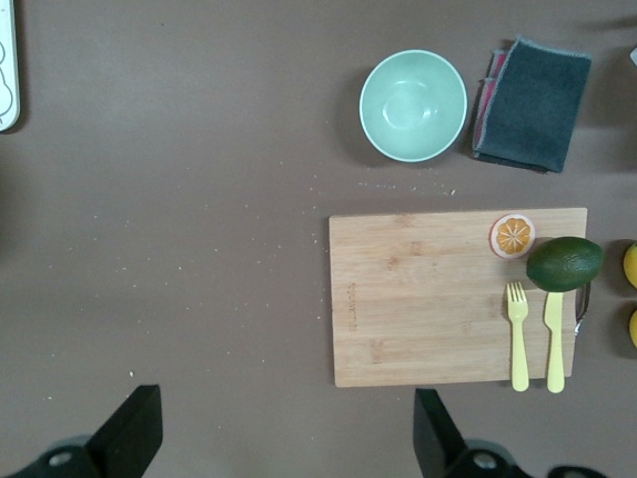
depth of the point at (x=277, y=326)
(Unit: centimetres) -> 58.4 centimetres
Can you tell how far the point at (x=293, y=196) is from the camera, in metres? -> 0.547 metres
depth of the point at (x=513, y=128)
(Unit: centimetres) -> 50.7 centimetres
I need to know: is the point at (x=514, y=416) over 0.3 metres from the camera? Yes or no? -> yes
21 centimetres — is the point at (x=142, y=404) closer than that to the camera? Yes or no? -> yes
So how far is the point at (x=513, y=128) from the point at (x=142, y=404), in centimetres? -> 50.5 centimetres
